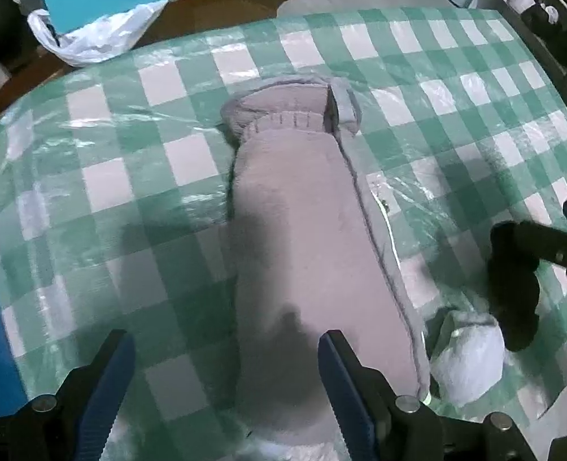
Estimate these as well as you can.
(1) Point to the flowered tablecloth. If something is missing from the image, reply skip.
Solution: skip
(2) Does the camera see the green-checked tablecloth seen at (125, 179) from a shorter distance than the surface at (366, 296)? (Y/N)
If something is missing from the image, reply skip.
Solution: N
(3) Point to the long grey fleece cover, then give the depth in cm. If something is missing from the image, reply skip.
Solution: (306, 248), 18 centimeters
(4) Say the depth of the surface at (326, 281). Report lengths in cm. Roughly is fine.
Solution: 18 centimeters
